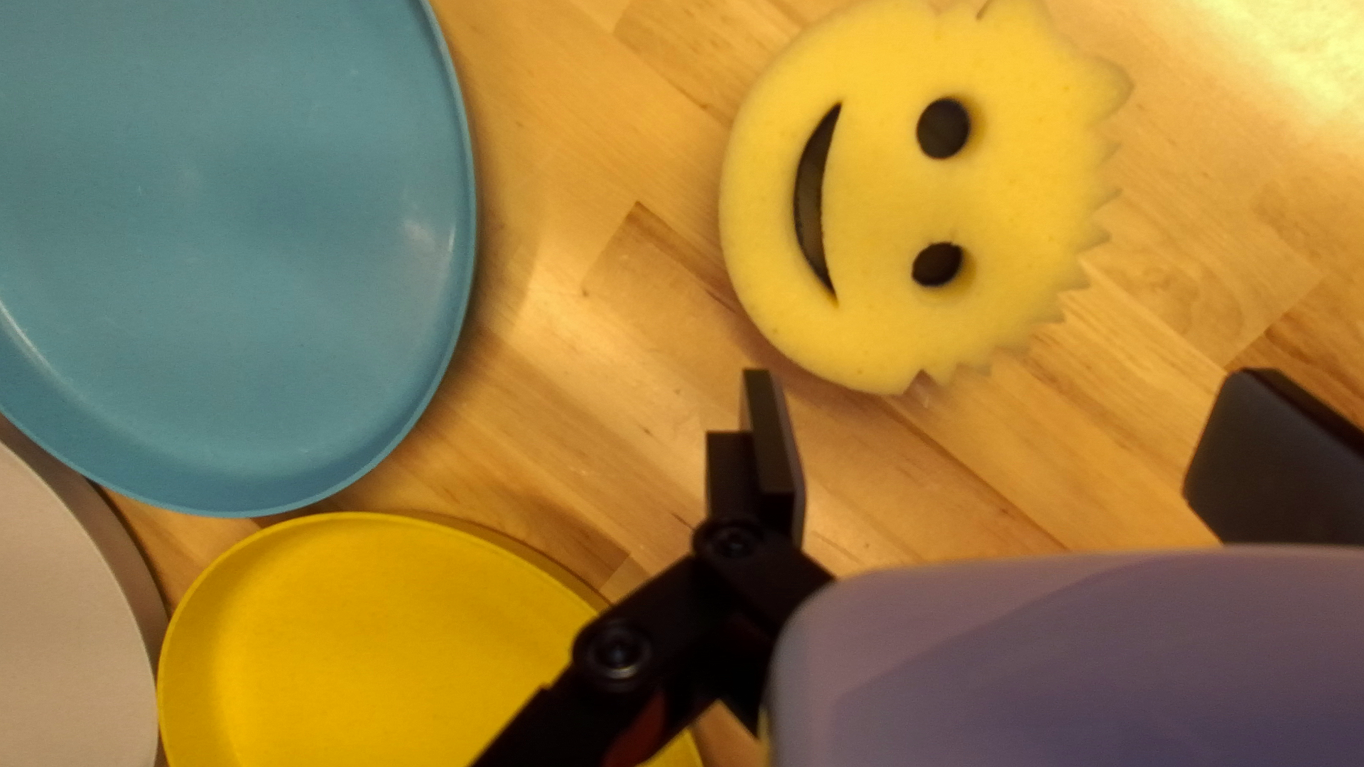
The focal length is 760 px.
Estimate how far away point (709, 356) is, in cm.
26.2
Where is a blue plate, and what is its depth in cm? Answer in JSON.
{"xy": [239, 163], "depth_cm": 27.7}
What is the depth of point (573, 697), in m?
0.091
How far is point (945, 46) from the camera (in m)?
0.186
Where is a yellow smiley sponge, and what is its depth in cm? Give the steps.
Pixel: (959, 99)
Edge pixels: (724, 160), (1091, 216)
Apparent size = √((1091 − 724)² + (216 − 160)²) = 371 px
Physical size ≈ 9.3 cm
Distance = focal length × physical size / apparent size = 760 × 9.3 / 371 = 19.1 cm
